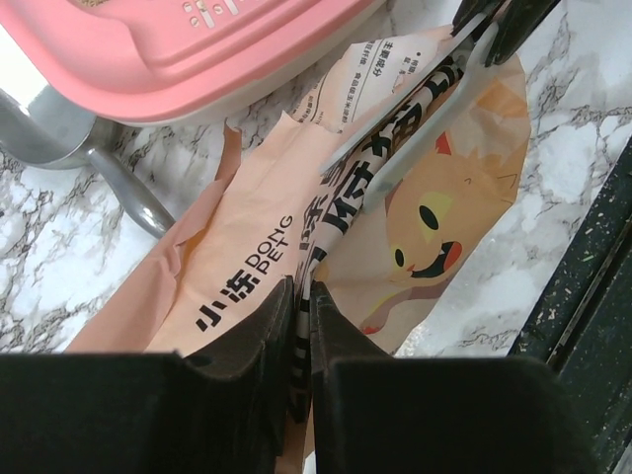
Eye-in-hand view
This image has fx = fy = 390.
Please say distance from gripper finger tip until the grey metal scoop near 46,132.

Around 267 mm, I'd say.

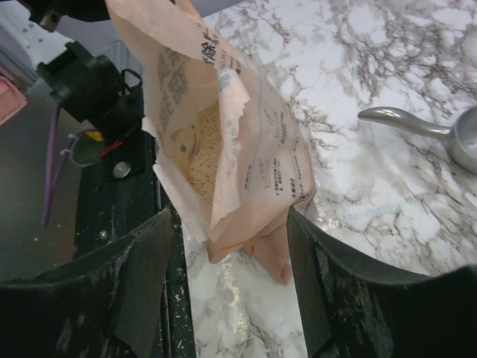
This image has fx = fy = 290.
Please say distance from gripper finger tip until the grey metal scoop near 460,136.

Around 297 mm, I'd say.

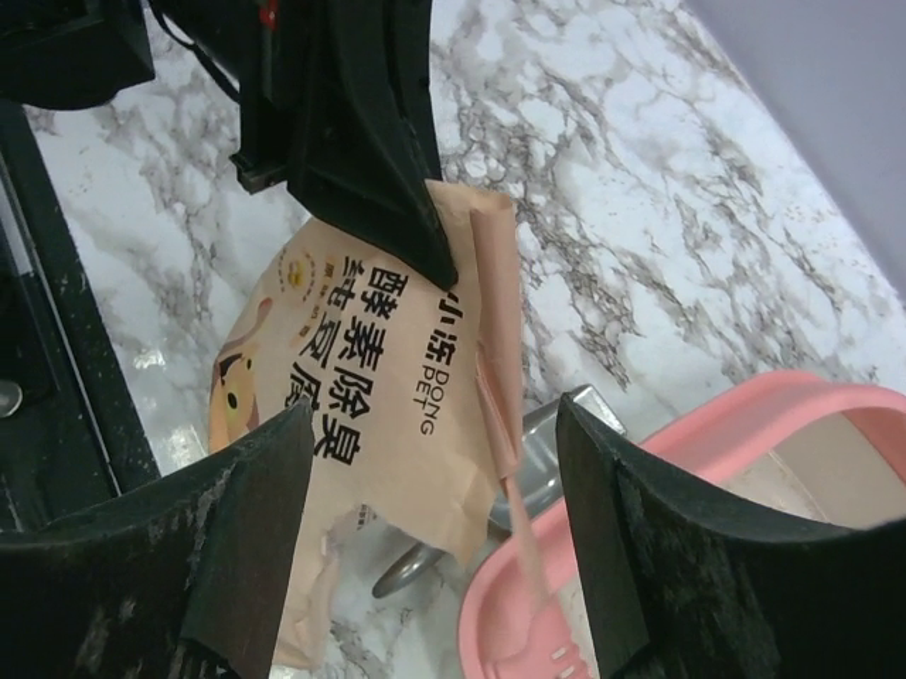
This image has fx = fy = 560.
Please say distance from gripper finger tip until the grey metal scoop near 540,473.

Around 334 mm, I'd say.

